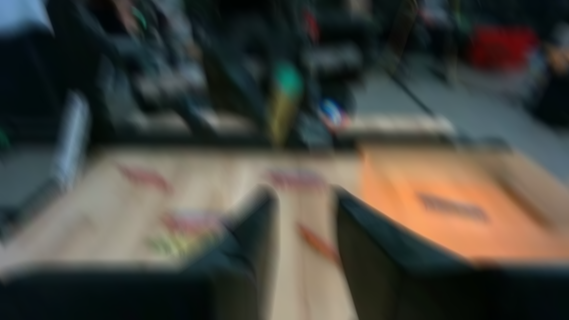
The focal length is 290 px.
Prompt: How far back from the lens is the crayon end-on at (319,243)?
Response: 36.6 cm.

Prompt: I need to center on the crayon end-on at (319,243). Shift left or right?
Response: Right.

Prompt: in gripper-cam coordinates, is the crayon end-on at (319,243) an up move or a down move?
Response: Down.

